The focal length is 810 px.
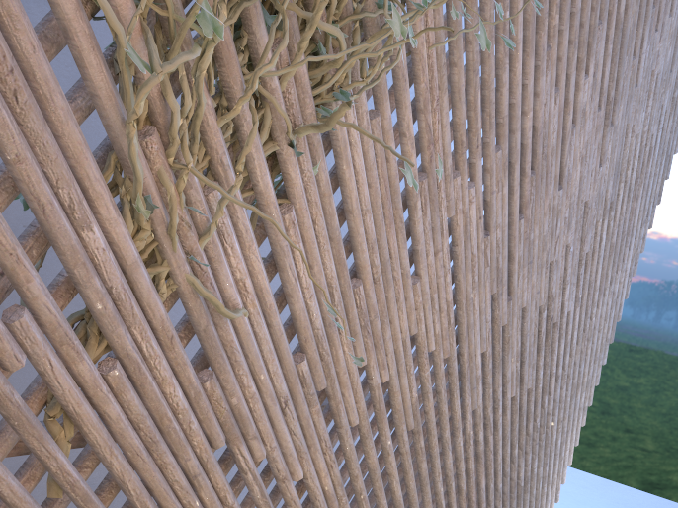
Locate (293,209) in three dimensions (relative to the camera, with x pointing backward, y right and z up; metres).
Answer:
(-1.59, -0.08, 0.07)

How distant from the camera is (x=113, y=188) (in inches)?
50.4

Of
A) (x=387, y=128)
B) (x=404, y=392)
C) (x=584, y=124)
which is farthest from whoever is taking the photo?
(x=584, y=124)

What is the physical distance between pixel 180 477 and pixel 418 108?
97 centimetres

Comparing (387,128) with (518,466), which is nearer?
(387,128)

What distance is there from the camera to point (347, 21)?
1.64 m

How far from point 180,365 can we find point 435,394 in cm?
137

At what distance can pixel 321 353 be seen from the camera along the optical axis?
179 cm

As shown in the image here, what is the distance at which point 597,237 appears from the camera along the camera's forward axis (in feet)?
11.9

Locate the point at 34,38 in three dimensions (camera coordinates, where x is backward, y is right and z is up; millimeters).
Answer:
(-1079, -335, 215)

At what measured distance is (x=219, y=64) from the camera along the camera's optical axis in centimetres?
140

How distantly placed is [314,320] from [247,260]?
270 millimetres

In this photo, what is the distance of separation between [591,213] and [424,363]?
4.62 feet

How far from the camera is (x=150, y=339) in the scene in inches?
50.9

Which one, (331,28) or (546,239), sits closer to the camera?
(331,28)

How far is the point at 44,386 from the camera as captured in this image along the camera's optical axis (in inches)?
47.4

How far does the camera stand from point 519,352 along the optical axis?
120 inches

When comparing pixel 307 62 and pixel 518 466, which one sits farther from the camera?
pixel 518 466

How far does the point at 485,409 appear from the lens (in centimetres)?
294

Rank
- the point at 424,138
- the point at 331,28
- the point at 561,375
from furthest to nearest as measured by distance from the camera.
the point at 561,375 > the point at 424,138 > the point at 331,28

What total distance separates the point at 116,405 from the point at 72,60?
1852mm

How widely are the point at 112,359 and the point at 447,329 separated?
1293 mm

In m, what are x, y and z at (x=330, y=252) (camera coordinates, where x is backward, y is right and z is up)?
(-1.73, -0.02, 0.00)
